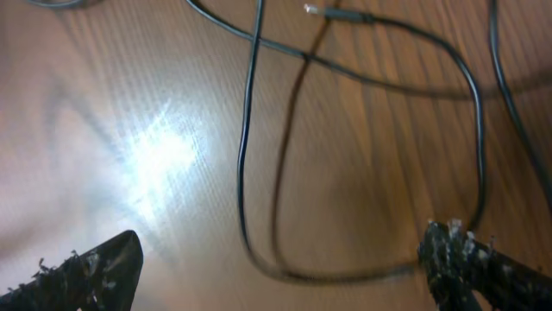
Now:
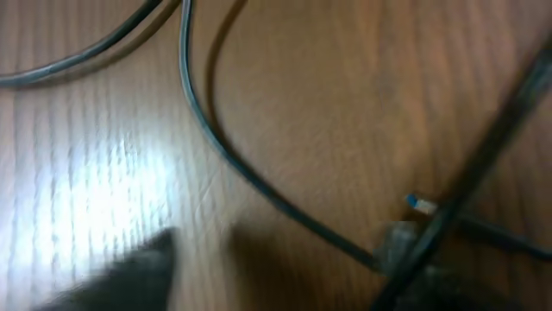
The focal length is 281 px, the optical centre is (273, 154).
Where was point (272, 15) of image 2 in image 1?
out of view
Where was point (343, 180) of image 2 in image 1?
[269, 14]
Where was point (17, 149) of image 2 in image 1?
[94, 44]
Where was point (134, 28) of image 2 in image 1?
out of view
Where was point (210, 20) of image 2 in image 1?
out of view
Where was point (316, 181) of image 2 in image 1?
[254, 19]
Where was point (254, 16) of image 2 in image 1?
out of view
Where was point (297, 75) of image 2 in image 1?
out of view
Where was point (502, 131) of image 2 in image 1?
out of view
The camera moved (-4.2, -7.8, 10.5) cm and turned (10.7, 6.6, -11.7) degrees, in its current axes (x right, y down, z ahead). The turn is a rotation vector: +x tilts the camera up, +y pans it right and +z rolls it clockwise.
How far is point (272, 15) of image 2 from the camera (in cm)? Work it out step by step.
Match in image 1: out of view, so can't triangulate
Estimated depth ~ 13.4 cm
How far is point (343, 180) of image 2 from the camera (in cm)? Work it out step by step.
Match in image 1: (269, 14)
Lens distortion: small
Corrected for the turn = (269, 14) rotated by (-10.7, -6.6, 11.7) degrees = (260, 73)
Shift in y = 73 - 180 = -107 px
Pixels from centre = 73 - 154 = -81 px
Depth = (focal length * move down - pixels from centre * move ahead) / shift = (281 * (-7.8) - (-81) * 10.5) / (-107) = (-2191.8 - (-850.5)) / (-107) = -1341.3 / (-107) = 12.5 cm
